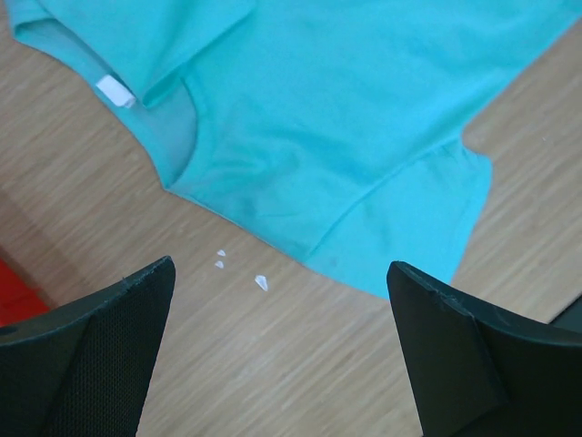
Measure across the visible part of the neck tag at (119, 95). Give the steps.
True span ~ 3.1 cm
Edge pixels: (102, 78), (130, 106)
Apparent span = sqrt((130 - 102)**2 + (106 - 78)**2) = 40 px
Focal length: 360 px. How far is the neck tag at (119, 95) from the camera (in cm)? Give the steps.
Depth = focal length * true span / apparent span = 360 * 3.1 / 40 = 27.9 cm
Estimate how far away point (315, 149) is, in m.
0.315
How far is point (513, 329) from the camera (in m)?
0.075
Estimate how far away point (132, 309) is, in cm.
10.6
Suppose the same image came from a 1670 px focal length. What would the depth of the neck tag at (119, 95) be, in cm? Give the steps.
Depth = focal length * true span / apparent span = 1670 * 3.1 / 40 = 129.4 cm
